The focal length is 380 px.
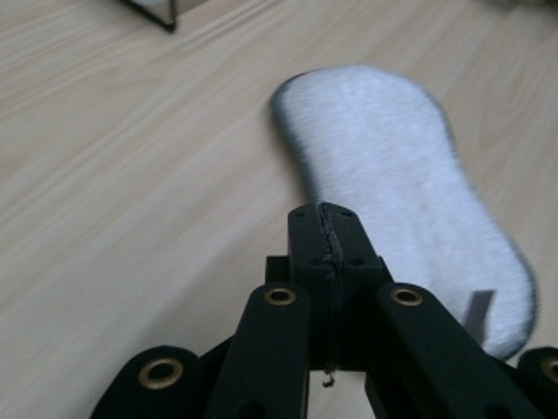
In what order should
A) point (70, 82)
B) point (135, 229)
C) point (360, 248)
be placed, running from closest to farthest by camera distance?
1. point (360, 248)
2. point (135, 229)
3. point (70, 82)

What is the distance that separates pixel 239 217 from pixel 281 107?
6.7cm

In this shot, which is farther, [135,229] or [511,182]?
[511,182]

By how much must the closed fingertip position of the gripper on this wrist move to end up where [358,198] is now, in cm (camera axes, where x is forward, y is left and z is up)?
(6.0, -2.5, 1.3)

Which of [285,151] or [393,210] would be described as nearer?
[393,210]

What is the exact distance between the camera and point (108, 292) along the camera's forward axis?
0.145 m

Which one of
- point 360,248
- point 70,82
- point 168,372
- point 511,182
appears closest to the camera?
point 168,372

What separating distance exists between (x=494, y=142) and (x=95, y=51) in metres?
0.240

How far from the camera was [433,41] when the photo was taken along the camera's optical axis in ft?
0.912

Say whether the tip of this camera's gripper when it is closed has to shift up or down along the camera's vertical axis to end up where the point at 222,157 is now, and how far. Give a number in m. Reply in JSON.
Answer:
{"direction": "up", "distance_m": 0.033}

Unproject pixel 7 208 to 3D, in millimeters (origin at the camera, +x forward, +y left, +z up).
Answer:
(154, 110, 0)

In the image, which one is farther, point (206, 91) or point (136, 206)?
point (206, 91)

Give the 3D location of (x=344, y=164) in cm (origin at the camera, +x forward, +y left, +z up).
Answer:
(18.1, -3.1, 2.1)

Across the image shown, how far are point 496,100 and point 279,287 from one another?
24.9 centimetres

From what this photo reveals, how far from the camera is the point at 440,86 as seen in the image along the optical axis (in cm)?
25.0

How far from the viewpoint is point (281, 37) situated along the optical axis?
24.6 centimetres

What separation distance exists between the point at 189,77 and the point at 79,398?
0.161 m

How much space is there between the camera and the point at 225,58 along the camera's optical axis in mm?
225

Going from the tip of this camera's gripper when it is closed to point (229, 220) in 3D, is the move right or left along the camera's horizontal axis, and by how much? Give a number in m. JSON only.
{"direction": "left", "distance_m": 0.034}

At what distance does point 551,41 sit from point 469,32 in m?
0.081

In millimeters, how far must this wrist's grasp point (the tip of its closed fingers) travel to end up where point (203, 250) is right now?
65

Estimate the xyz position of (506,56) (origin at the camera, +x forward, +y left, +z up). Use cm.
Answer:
(28.6, -17.5, 11.8)

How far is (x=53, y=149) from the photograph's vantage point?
172 mm

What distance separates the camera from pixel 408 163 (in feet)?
0.619

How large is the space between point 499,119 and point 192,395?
10.26 inches

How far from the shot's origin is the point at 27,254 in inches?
5.77

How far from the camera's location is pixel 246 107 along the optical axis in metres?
0.208
